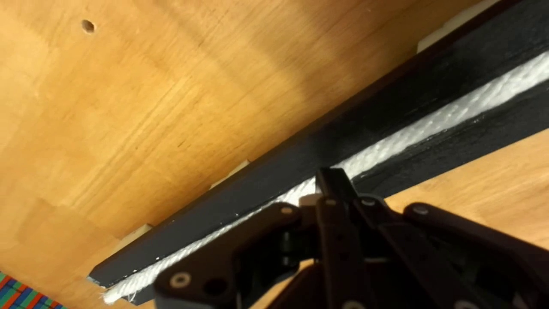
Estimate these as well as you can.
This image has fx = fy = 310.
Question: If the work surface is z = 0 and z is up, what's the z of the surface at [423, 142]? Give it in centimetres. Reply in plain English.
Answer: It's 5.9 cm up.

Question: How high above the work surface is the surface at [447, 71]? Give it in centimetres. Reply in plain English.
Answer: It's 5.7 cm up.

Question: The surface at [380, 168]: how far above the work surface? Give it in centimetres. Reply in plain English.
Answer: It's 5.8 cm up.

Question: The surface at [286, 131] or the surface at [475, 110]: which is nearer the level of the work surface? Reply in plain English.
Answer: It's the surface at [286, 131].

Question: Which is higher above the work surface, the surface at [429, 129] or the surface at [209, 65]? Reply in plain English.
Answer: The surface at [429, 129] is higher.

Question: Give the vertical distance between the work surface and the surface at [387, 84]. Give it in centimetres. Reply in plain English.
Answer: Its height is 5.6 cm.

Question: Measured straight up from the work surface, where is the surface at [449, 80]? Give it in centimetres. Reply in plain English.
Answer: It's 5.8 cm up.

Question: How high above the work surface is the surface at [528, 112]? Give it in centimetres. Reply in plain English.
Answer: It's 6.1 cm up.

